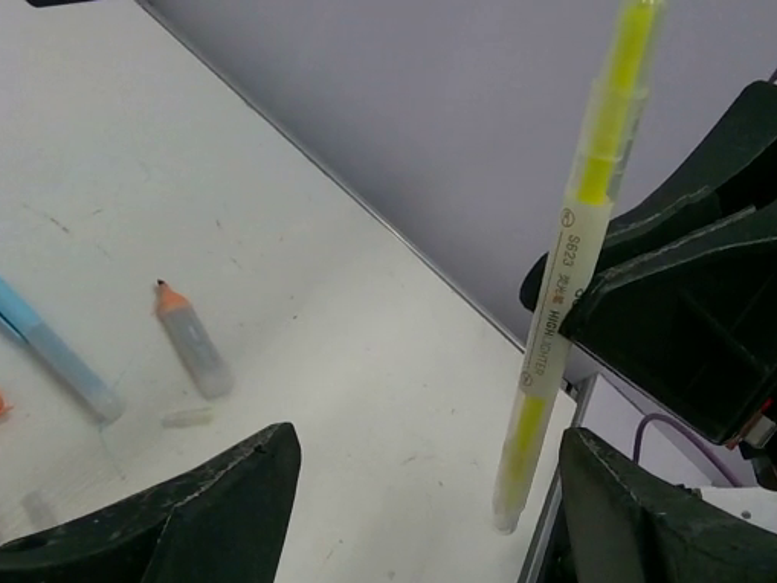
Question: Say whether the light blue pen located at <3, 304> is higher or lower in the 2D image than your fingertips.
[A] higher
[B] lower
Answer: [A] higher

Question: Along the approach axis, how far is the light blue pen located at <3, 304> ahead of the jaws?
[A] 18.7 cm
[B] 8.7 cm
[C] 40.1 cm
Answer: [A] 18.7 cm

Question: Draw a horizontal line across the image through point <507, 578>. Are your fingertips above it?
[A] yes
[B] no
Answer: [A] yes

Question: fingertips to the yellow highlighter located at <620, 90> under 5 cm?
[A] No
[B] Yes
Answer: [A] No

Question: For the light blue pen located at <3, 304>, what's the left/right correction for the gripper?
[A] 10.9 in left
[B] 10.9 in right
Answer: [A] 10.9 in left

